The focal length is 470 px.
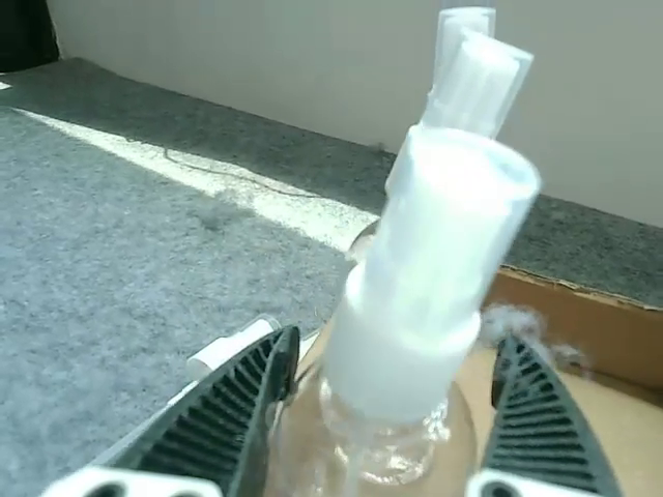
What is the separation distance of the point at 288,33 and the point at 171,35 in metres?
0.15

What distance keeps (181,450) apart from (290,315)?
0.16m

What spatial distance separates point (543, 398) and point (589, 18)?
293 mm

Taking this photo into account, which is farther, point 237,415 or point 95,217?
point 95,217

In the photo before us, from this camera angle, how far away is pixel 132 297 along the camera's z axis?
0.25 metres

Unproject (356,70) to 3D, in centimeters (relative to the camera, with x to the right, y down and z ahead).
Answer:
(1.2, -15.2, 39.9)

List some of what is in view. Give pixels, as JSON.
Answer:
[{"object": "capped bottle", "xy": [414, 311]}]

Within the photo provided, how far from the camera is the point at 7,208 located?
31.2cm

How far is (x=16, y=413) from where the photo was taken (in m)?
0.19

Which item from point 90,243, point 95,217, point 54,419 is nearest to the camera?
point 54,419

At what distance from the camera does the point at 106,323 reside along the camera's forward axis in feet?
0.76

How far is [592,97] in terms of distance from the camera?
0.32m

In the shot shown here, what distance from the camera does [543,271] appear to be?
0.28m

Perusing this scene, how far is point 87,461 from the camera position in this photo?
0.17 m

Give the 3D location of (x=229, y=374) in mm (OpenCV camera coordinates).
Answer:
(-25, 28, 103)

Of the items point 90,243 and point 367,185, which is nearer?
point 90,243

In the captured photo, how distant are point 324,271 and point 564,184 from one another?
20.6cm

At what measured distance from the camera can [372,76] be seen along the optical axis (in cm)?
39.5
